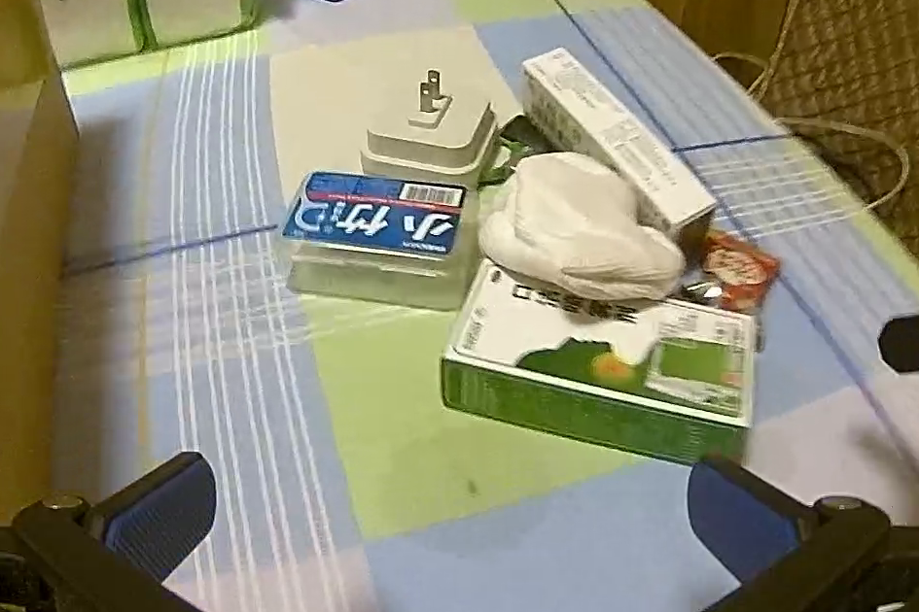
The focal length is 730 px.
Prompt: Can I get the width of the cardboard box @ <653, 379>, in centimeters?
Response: 5.4 cm.

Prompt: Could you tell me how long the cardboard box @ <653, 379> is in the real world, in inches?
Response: 4.5 in.

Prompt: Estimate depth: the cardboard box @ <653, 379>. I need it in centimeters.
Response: 25.5 cm.

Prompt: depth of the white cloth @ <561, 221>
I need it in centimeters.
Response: 27.6 cm.

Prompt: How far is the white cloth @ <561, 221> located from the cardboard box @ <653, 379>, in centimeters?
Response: 6.9 cm.

